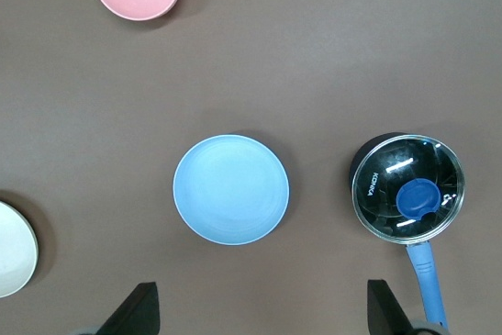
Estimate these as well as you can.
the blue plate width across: 19.6 centimetres.
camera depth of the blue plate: 62.8 centimetres.
